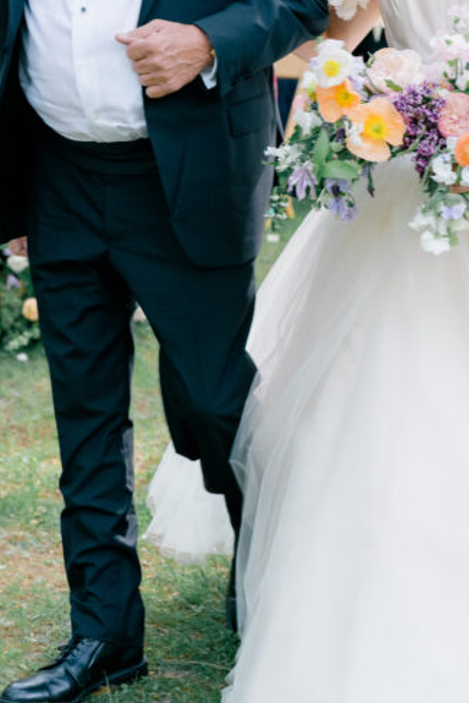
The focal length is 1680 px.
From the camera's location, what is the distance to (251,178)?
403cm

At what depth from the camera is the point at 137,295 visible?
4038 millimetres

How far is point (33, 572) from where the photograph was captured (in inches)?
203

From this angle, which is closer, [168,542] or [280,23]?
[280,23]

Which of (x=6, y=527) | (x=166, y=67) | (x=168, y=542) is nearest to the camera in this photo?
(x=166, y=67)

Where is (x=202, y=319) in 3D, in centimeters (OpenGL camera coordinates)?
(-8, 8, -406)

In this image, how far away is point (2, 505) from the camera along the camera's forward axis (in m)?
5.72

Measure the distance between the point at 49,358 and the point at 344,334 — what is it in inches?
29.8

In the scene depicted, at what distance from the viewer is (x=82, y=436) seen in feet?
13.8

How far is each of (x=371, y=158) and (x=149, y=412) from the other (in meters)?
3.00

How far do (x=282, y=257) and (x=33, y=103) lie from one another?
0.89 metres

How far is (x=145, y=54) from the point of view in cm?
369

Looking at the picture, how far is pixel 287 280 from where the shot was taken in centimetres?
443

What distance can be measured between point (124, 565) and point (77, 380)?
0.48 m

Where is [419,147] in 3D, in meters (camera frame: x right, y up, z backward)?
(0.42, 0.46, -3.82)

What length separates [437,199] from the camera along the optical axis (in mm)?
3775

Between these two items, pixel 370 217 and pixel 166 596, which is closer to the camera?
pixel 370 217

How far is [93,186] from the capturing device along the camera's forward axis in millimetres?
4043

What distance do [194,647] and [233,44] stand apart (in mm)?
1681

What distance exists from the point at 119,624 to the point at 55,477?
1812 mm

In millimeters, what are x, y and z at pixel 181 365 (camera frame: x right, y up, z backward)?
(-129, -34, -4079)

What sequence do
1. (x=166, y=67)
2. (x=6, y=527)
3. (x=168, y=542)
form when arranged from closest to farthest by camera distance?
(x=166, y=67) → (x=168, y=542) → (x=6, y=527)
